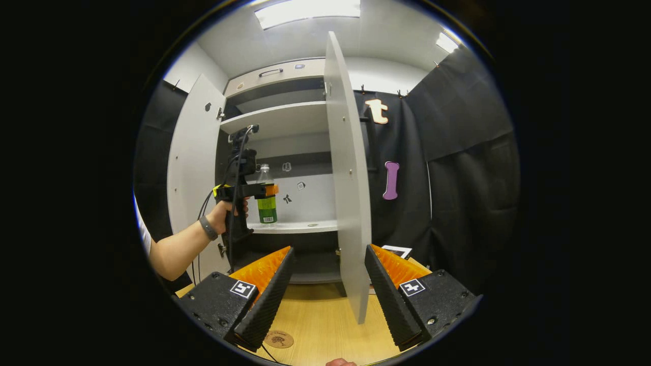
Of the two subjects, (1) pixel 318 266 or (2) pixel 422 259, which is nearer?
(1) pixel 318 266

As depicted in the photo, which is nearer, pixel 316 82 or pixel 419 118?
pixel 316 82

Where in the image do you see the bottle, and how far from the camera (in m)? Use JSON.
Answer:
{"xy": [266, 203], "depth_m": 0.508}

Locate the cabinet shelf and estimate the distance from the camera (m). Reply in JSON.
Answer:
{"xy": [300, 226], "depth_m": 0.487}

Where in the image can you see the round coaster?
(278, 339)

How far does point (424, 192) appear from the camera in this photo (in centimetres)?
96.3

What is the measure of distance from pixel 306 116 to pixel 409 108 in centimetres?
98.2

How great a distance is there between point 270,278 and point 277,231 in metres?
0.388

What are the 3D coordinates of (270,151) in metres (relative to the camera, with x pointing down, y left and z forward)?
(-0.246, 0.277, 0.704)

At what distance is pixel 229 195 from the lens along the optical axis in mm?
283

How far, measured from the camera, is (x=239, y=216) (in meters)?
0.310

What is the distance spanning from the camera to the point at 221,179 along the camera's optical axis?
52.4 cm

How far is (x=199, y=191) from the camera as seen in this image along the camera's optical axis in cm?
37.7

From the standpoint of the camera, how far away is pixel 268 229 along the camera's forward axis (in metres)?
0.467

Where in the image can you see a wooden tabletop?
(325, 315)

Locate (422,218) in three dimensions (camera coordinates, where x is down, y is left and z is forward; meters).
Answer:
(0.198, -0.733, 0.977)

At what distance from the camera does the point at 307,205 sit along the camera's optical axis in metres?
0.721

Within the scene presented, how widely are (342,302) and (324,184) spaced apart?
1.891 ft

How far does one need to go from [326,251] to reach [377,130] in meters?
0.908

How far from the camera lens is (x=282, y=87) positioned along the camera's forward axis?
457 mm

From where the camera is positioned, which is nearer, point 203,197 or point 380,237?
point 203,197
